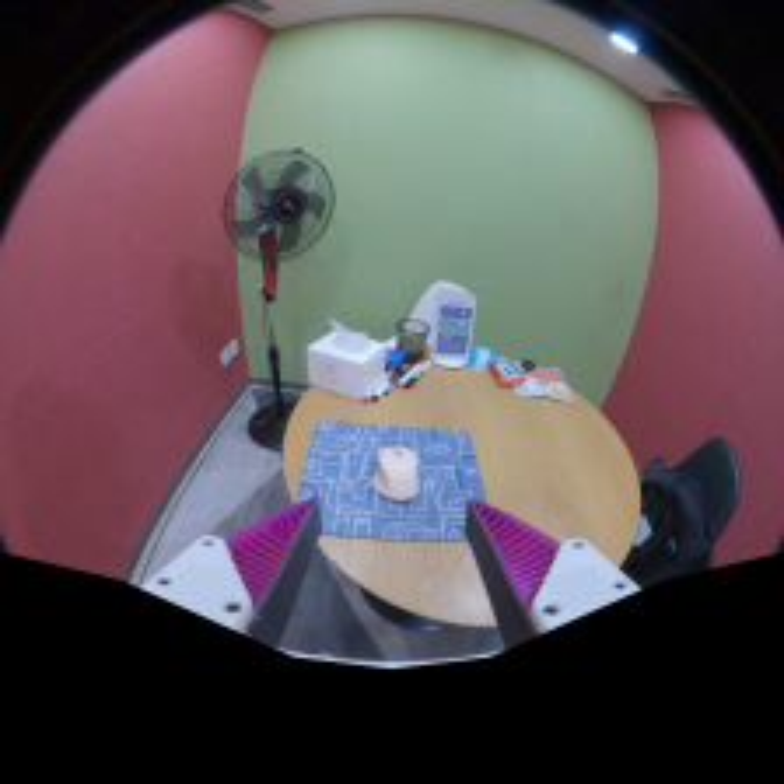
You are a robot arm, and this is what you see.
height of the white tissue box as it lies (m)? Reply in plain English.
Its top is 0.094 m up.
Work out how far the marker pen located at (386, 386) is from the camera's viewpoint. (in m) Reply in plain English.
Maybe 0.708 m.
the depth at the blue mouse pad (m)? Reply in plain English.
It's roughly 0.496 m from the lens.
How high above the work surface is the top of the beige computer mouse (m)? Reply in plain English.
It reaches 0.048 m.
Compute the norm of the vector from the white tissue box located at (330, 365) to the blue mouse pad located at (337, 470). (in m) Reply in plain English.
Around 0.254 m.
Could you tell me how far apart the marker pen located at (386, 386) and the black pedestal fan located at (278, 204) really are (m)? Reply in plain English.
Roughly 0.745 m.
